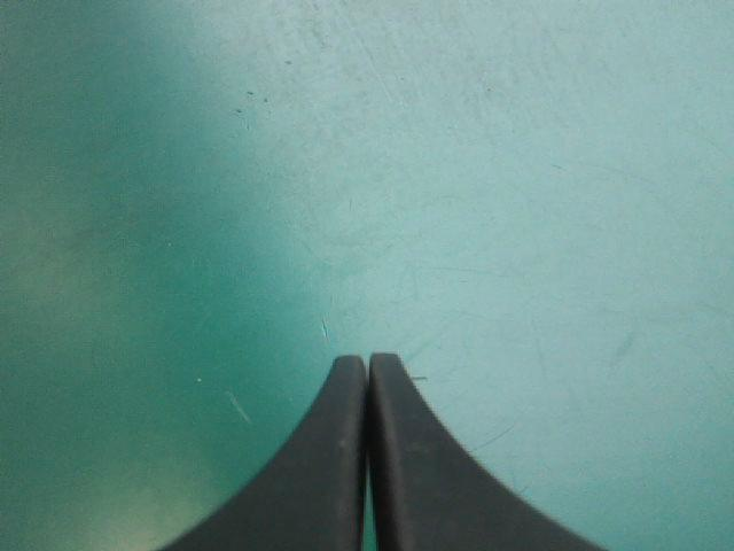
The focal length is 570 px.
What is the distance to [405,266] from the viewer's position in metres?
0.289

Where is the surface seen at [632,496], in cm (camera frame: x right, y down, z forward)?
(11.6, 10.7, 24.6)

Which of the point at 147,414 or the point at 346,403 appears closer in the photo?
the point at 346,403

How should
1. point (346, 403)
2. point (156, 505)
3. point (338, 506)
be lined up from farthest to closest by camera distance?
point (156, 505) > point (346, 403) > point (338, 506)

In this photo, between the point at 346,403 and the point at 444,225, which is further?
the point at 444,225

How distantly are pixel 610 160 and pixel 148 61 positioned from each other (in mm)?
272

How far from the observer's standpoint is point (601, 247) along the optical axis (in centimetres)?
28.6

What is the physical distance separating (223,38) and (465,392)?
250mm

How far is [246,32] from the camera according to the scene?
0.348 m

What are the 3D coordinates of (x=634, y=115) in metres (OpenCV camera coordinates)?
(0.148, -0.072, 0.312)

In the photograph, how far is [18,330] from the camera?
0.954 feet

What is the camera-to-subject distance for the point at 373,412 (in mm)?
96

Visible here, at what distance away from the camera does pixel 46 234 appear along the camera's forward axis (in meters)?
0.309

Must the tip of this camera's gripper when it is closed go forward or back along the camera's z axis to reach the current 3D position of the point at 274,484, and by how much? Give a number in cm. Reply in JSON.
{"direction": "back", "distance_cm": 4.8}

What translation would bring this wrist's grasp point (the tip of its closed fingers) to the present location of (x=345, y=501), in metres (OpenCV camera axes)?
(-0.004, -0.001, -0.052)

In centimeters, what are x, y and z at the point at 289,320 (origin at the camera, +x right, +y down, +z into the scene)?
(-3.6, 3.7, 28.3)

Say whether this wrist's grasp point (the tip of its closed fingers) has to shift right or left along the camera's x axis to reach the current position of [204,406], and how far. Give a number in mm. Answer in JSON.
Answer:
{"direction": "left", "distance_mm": 77}

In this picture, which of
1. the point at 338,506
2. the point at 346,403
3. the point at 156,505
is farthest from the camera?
the point at 156,505

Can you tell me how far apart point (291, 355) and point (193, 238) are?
0.275ft

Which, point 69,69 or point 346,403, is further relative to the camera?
point 69,69

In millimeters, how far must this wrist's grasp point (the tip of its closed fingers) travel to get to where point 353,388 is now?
22

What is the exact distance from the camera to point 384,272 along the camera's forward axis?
0.289 meters

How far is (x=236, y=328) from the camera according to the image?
11.16 inches

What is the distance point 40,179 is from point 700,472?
1.183 feet

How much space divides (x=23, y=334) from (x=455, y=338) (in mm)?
217

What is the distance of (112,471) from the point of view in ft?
0.864

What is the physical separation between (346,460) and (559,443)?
20.8cm
